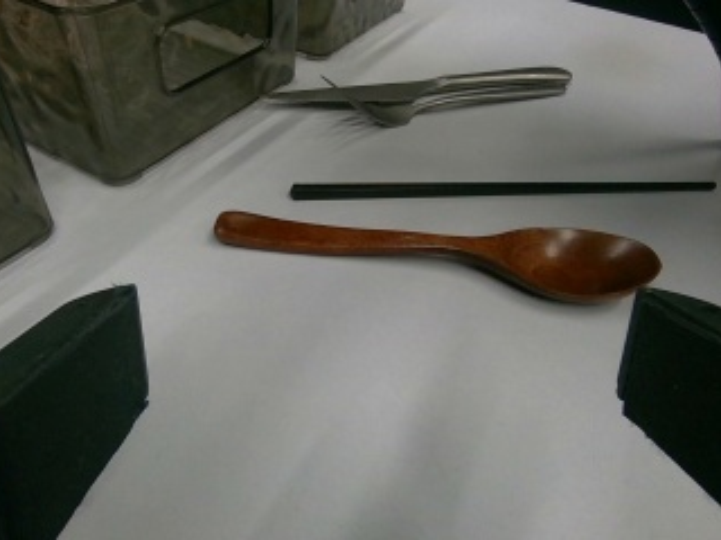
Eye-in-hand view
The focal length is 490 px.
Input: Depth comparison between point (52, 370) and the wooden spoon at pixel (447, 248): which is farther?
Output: wooden spoon at pixel (447, 248)
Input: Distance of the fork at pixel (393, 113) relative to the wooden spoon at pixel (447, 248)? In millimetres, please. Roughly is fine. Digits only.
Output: 121
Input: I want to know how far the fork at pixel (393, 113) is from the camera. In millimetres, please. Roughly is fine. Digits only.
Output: 294
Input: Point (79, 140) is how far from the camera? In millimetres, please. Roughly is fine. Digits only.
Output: 212
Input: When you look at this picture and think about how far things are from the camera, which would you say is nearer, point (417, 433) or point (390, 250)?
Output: point (417, 433)
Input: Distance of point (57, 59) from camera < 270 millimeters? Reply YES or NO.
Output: YES.
